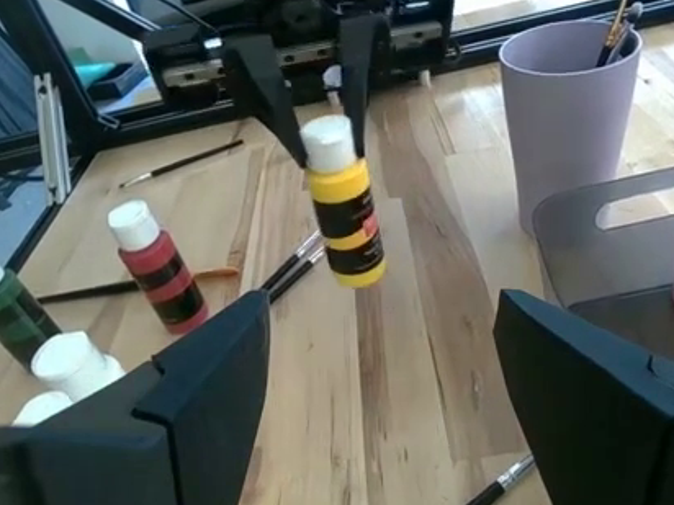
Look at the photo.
If I exchange the positions of the yellow-labelled bottle @ (339, 177) and the red bottle @ (151, 257), which way does the red bottle @ (151, 257) travel in this photo, right or left?
right
Which side of the green bottle @ (0, 301), left or right, should a spoon go if it must sit between the green bottle @ (0, 301) and the yellow-labelled bottle @ (339, 177) in the picture?
right
If a box is put right beside the green bottle @ (0, 301) on its right-hand side in the picture, is it horizontally closer to the red bottle @ (151, 257) than the green bottle @ (0, 301) is?
yes
